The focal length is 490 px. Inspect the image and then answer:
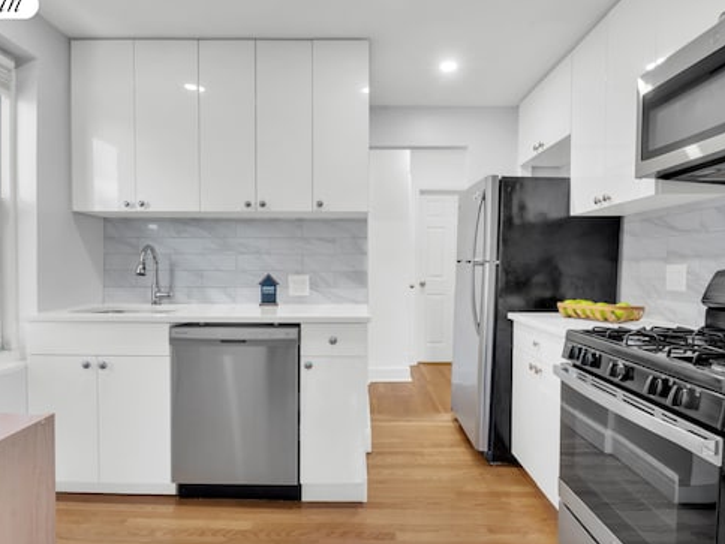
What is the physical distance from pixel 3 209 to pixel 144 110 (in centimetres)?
89

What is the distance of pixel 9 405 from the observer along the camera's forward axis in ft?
7.58

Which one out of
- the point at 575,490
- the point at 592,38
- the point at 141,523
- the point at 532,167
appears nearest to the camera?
the point at 575,490

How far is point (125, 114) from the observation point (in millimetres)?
2770

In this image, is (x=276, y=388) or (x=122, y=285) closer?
(x=276, y=388)

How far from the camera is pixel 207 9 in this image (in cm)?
247

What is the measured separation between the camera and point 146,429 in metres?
2.42

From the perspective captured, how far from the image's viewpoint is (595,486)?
1.68m

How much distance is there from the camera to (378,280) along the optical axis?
4791 mm

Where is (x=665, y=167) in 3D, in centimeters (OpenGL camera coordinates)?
(108, 37, -176)

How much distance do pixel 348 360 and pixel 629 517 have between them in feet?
4.30

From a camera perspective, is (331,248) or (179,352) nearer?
(179,352)

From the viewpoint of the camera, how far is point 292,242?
3.08 meters

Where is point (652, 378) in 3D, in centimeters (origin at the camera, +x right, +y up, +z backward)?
(81, -30, -137)

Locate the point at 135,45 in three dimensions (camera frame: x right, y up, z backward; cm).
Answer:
(-128, 127, -276)

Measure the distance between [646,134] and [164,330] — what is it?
228cm

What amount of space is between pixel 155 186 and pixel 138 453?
4.72ft

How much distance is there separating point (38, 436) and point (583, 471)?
1.72 meters

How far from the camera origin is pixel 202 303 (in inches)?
120

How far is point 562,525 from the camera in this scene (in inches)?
76.0

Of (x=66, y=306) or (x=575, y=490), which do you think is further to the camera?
(x=66, y=306)

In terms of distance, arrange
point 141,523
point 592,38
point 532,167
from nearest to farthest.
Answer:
point 141,523, point 592,38, point 532,167

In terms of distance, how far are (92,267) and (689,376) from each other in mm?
3027
